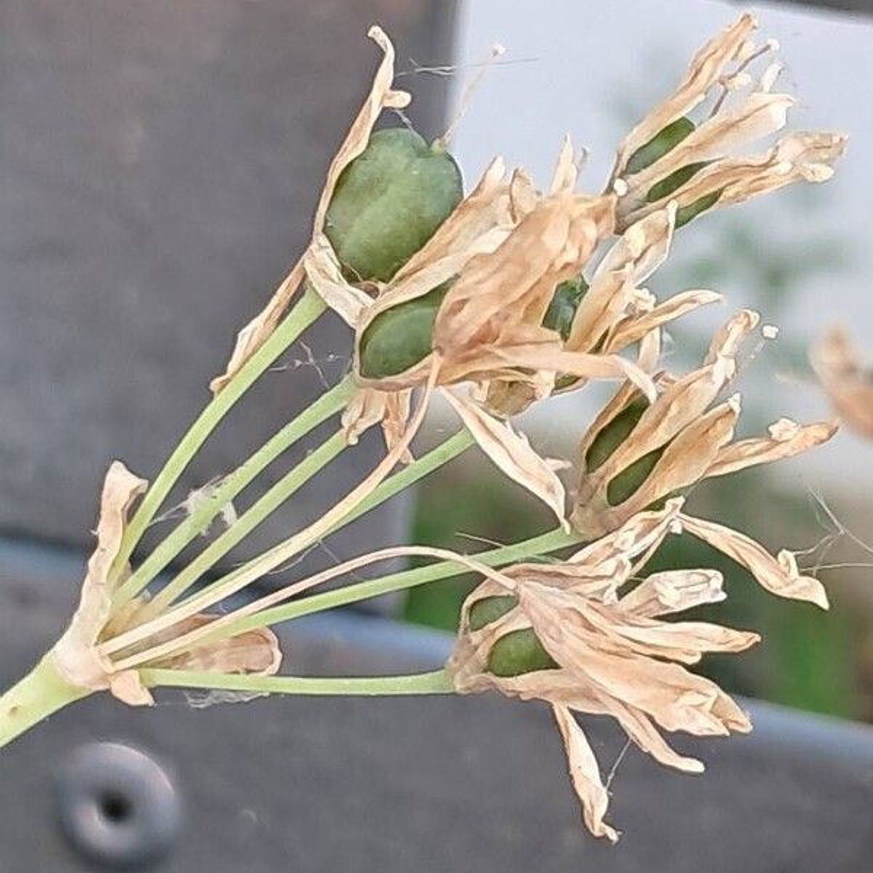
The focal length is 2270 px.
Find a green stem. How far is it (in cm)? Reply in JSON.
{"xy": [397, 581], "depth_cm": 10.4}
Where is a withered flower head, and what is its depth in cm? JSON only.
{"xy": [606, 648], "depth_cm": 10.4}
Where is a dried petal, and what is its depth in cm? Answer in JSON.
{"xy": [760, 562], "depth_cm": 11.1}
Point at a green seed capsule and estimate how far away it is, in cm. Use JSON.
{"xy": [390, 202], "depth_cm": 10.4}
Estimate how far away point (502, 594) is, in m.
0.109
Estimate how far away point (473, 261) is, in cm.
9.9
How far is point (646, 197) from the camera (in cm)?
10.6
